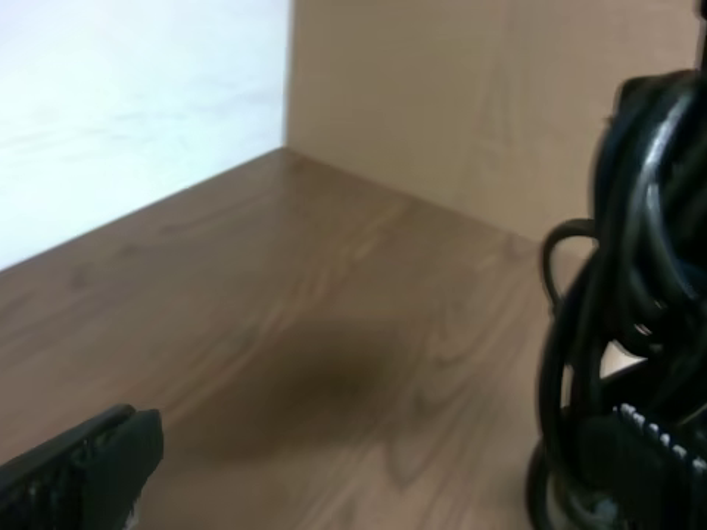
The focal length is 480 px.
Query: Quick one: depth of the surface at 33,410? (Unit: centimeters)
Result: About 48.3 cm
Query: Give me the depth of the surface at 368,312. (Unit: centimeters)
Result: About 66.5 cm
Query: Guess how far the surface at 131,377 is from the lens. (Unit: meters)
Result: About 0.527 m
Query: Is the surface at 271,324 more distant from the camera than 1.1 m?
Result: Nope
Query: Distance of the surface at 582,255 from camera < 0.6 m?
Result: Nope
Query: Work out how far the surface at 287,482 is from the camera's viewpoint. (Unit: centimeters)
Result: About 45.1 cm
